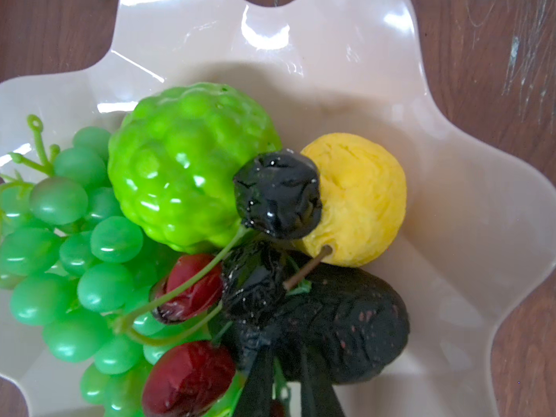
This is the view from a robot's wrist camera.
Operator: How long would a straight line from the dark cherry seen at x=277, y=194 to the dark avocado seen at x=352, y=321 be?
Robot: 0.055 m
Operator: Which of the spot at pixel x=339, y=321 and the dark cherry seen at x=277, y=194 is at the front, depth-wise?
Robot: The dark cherry seen at x=277, y=194
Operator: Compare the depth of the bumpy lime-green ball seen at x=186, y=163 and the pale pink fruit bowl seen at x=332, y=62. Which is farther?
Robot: The pale pink fruit bowl
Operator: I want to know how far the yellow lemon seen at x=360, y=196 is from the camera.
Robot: 0.090 m
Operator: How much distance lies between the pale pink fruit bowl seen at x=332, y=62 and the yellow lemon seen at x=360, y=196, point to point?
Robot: 0.065 m
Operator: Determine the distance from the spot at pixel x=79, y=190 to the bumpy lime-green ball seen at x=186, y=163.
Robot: 0.052 m
